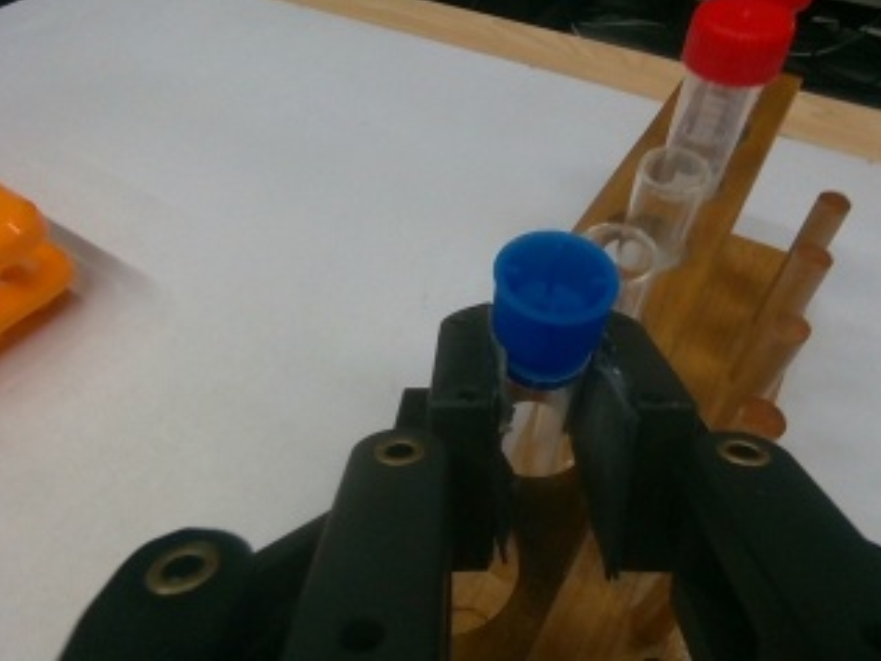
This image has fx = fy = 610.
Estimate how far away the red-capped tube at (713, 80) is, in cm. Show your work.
Real size ~ 1.7 cm
Edge pixels: (684, 66), (753, 101)
Apparent size = sqrt((753 - 684)**2 + (101 - 66)**2) = 77 px
Depth = focal length * real size / apparent size = 610 * 1.7 / 77 = 13.5 cm
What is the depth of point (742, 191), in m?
0.162
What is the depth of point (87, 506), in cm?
19.6
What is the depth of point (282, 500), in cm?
19.6
